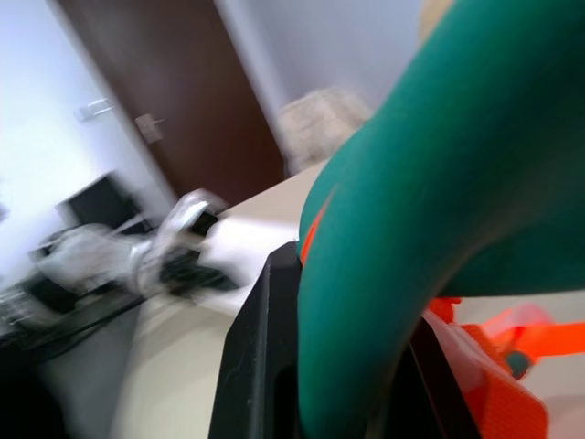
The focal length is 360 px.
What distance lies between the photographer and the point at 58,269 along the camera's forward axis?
407 mm

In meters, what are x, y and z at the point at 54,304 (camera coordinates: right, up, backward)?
(-0.269, -0.098, -0.412)

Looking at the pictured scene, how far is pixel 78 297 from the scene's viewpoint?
0.425 meters

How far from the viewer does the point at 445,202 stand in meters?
0.058

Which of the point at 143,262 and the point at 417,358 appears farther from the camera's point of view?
the point at 143,262

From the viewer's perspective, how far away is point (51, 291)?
41.0 cm

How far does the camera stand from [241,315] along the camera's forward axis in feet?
0.238

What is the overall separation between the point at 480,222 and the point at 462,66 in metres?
0.025

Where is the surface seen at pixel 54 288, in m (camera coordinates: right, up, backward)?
(-0.268, -0.080, -0.410)

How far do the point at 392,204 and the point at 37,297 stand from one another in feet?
1.536

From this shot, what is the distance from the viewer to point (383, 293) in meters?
0.058

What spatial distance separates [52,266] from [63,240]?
1.26 inches

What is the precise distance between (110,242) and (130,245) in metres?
0.025

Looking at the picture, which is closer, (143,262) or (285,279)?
(285,279)

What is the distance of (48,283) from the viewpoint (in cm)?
40.8

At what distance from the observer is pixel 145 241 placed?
0.416 metres
